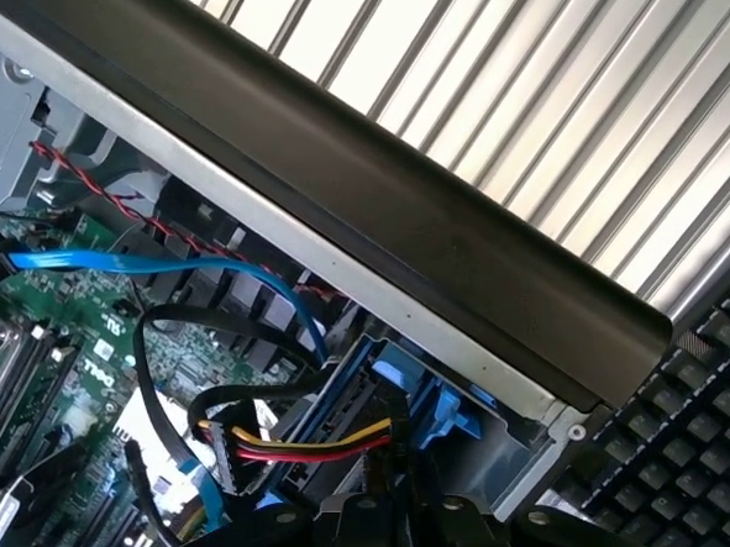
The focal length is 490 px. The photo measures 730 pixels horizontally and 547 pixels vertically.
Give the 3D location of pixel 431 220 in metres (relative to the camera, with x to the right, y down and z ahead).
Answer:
(0.020, -0.016, 0.146)

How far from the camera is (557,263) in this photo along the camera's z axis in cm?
14.5

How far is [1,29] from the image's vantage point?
0.529 feet

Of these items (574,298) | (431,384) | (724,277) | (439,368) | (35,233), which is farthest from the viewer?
(35,233)

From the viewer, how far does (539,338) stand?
0.143 m

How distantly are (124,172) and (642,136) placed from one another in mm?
285

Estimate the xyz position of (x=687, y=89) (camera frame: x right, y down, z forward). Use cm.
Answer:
(18.8, -10.7, 28.4)

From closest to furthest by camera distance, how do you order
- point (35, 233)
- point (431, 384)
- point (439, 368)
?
1. point (439, 368)
2. point (431, 384)
3. point (35, 233)

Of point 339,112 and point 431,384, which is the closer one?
point 339,112

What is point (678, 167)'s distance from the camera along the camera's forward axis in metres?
0.288

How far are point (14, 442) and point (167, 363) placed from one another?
5.15 inches

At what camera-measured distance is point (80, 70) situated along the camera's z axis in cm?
15.9

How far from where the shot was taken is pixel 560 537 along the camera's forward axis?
0.090m

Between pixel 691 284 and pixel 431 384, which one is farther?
pixel 691 284

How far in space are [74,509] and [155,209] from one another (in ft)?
0.899

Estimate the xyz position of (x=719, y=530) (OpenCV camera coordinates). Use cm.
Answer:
(20.4, 14.8, 27.7)

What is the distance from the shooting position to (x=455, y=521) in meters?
0.098

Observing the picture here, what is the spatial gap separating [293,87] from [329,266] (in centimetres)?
5.7

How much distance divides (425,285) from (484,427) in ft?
0.278

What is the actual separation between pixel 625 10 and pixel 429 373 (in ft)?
0.829

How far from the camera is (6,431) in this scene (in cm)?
32.9

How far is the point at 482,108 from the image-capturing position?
0.303 meters

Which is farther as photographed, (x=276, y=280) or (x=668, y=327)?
(x=276, y=280)
